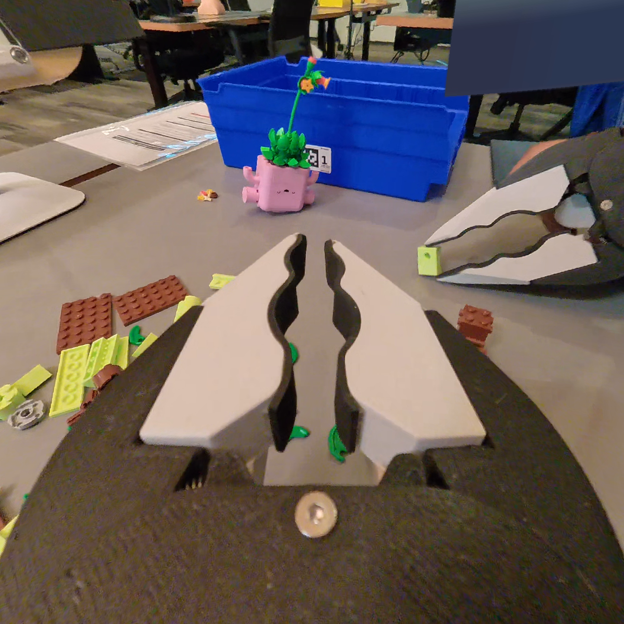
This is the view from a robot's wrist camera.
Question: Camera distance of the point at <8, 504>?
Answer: 175 millimeters

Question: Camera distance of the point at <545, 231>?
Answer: 331 millimeters

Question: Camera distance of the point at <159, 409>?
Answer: 72 millimeters

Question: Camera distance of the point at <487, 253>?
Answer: 307 millimeters

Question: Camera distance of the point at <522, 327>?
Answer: 245 millimeters

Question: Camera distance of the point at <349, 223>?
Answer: 347 millimeters

